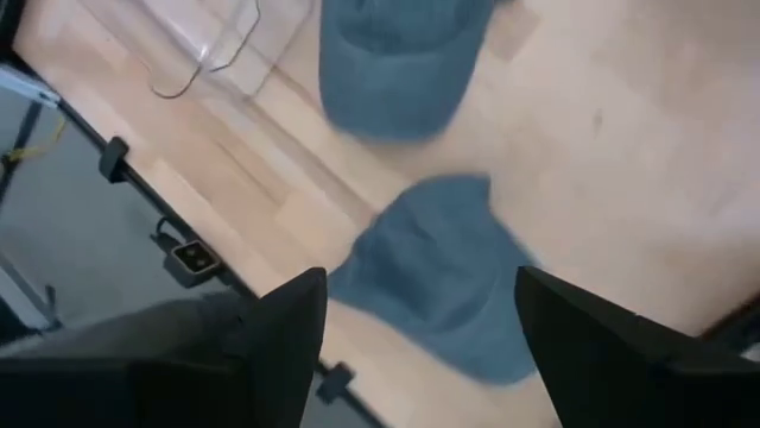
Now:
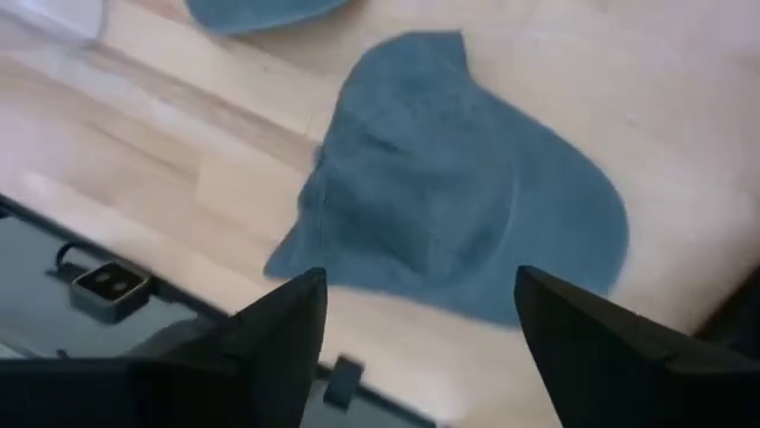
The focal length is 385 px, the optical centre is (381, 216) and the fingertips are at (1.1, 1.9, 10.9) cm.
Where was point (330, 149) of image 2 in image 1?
[385, 220]
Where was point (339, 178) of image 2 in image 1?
[385, 241]
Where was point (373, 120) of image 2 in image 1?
[421, 214]
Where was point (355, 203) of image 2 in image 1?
[393, 261]
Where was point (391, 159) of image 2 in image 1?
[425, 243]
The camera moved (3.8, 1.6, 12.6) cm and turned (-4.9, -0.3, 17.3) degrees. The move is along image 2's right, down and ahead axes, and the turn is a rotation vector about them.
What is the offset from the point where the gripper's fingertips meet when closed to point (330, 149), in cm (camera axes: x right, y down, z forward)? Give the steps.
Match in image 1: (385, 220)
Lens distortion: small
With the camera's turn undone = (385, 220) rotated by (4.9, 0.3, -17.3) degrees = (383, 186)
Parallax in x = 383 - 330 = 53 px
Pixels from centre = 383 - 381 = 2 px
Depth = (focal length · move right - pixels from centre · move ahead) / parallax = (385 · 3.8 - 2 · 12.6) / 53 = (1463 - 25.2) / 53 = 1437.8 / 53 = 27.1 cm
Right of the camera = (x - centre x) · depth / focal length = (330 - 381) · 27.1 / 385 = -3.6 cm
Down from the camera = (y - centre y) · depth / focal length = (149 - 216) · 27.1 / 385 = -4.7 cm
Offset = (right, down, depth) - fingertips = (-3.6, -4.7, 27.1) - (1.1, 1.9, 10.9) = (-4.7, -6.6, 16.2) cm
Between the fingers? no
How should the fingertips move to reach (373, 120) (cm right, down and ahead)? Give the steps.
Match in image 1: (421, 214)
Lens distortion: small
With the camera's turn undone = (421, 214) rotated by (4.9, 0.3, -17.3) degrees = (416, 169)
Parallax in y = 169 - 120 = 49 px
Pixels from centre = 169 - 216 = -47 px
Depth = (focal length · move down - pixels from centre · move ahead) / parallax = (385 · 1.6 - (-47) · 12.6) / 49 = (616 - (-592.2)) / 49 = 1208.2 / 49 = 24.7 cm
Right of the camera = (x - centre x) · depth / focal length = (373 - 381) · 24.7 / 385 = -0.5 cm
Down from the camera = (y - centre y) · depth / focal length = (120 - 216) · 24.7 / 385 = -6.2 cm
Offset = (right, down, depth) - fingertips = (-0.5, -6.2, 24.7) - (1.1, 1.9, 10.9) = (-1.6, -8.1, 13.8) cm
Between the fingers? no
